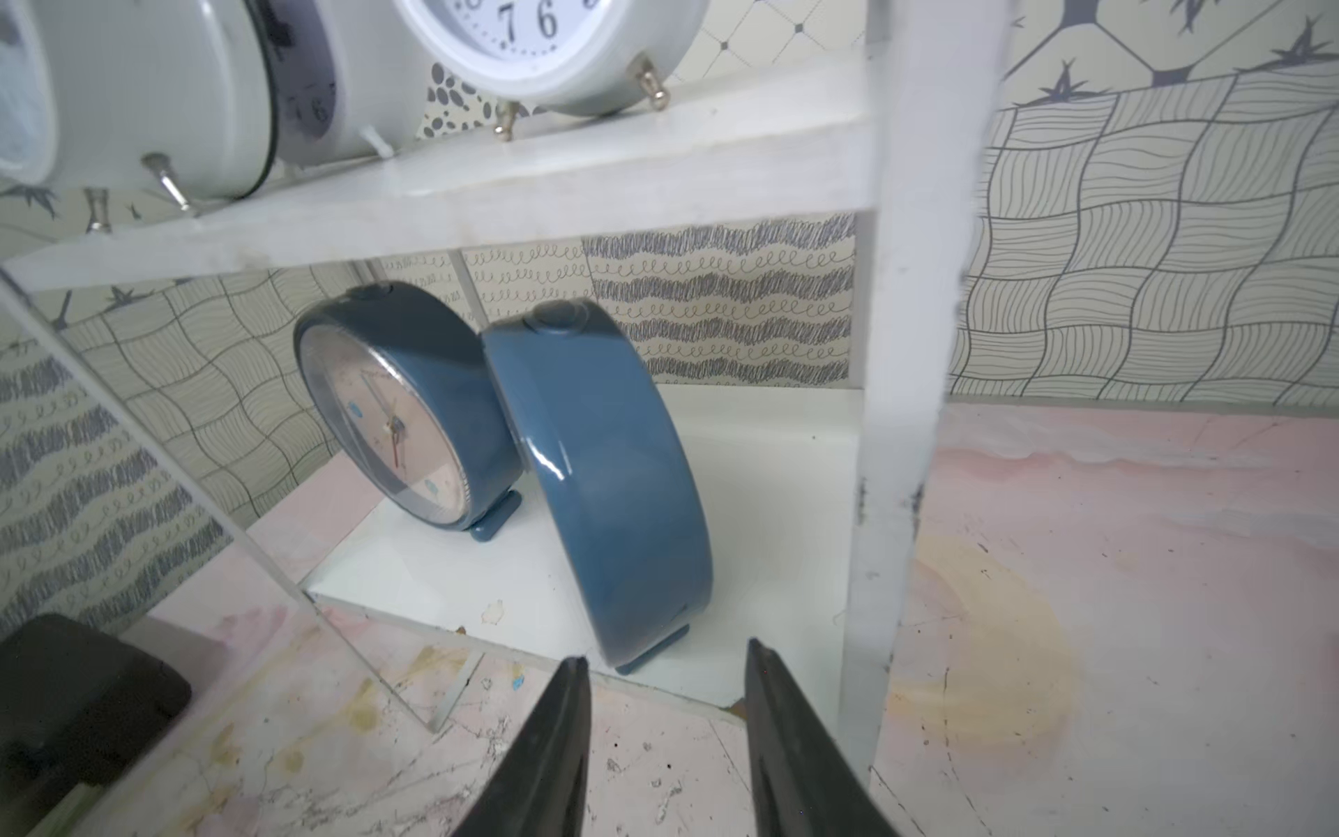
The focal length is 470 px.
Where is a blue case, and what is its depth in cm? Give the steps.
Location: (593, 425)
Opposite edges: (548, 502), (681, 449)
Apparent size = √((681 − 548)² + (502 − 449)²) = 143 px
Physical size ≈ 3.9 cm
Distance = focal length × physical size ÷ apparent size = 470 × 3.9 ÷ 143 = 12.8 cm
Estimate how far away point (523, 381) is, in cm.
13.0
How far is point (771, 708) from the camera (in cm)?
7.7
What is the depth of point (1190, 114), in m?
0.37
